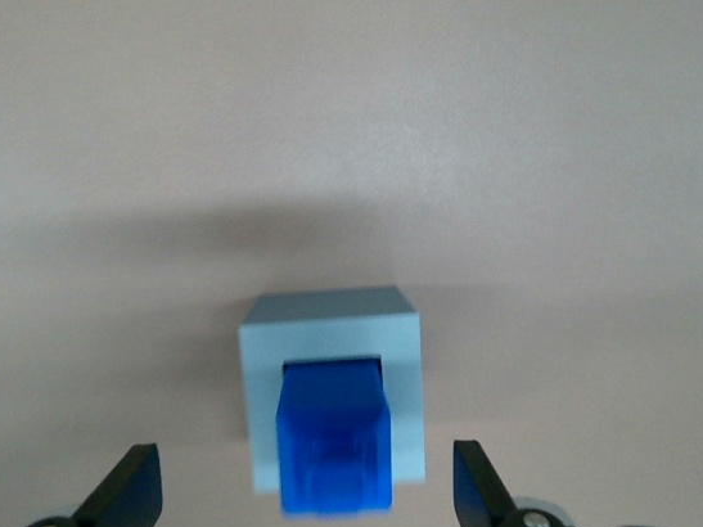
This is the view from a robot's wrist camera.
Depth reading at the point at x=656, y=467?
14.2 inches
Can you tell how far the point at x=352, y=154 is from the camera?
12.5 inches
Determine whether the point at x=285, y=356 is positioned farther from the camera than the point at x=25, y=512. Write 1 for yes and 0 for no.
0
